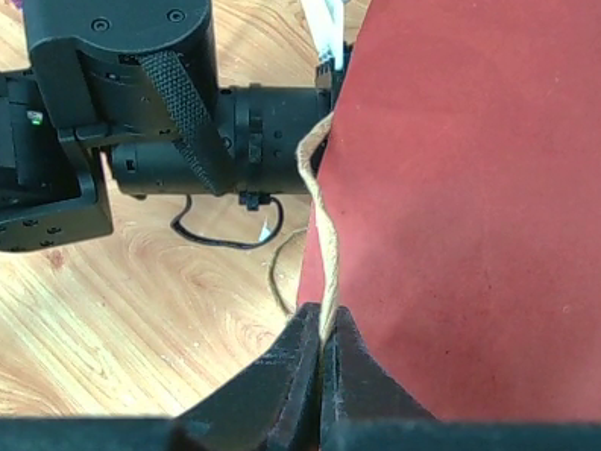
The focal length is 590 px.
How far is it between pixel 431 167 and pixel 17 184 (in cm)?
17.8

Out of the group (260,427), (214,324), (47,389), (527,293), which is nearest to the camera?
(260,427)

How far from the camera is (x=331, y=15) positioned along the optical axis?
0.941 ft

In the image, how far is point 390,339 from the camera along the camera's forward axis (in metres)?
0.17

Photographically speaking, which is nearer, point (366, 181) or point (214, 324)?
point (366, 181)

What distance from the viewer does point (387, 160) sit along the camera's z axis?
192mm

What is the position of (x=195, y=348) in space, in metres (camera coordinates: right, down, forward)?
(-0.069, 0.082, 0.398)

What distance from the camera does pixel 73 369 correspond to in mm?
429

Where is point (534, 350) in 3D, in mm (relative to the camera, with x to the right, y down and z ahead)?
(69, 37, 168)

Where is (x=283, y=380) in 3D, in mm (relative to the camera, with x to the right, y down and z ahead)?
(-3, 24, 93)

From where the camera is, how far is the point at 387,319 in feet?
0.57

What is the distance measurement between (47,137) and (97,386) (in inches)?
8.07

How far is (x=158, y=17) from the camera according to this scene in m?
0.22

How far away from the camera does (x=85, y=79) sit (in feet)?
0.76

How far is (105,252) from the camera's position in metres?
0.45

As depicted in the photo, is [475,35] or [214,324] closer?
[475,35]

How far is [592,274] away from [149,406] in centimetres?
31.3

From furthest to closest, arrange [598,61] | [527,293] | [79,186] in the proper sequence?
[79,186] → [598,61] → [527,293]

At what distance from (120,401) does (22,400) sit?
0.278 ft

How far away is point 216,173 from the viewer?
11.21 inches

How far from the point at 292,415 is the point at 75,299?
40.3 cm
